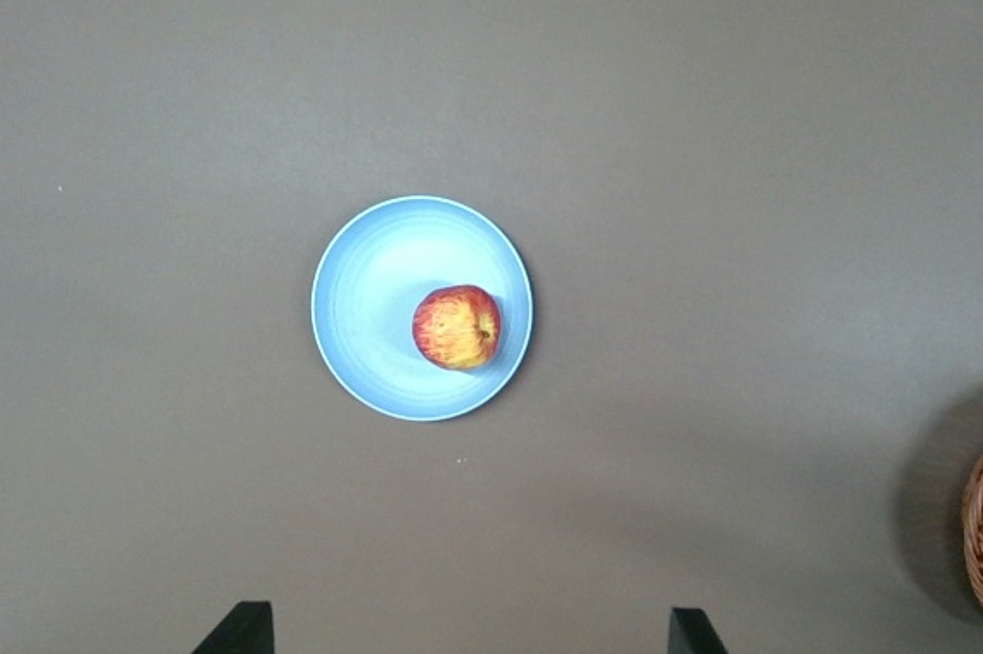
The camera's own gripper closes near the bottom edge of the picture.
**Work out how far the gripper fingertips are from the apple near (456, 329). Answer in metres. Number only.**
0.403

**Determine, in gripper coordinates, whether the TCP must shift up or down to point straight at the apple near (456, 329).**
up

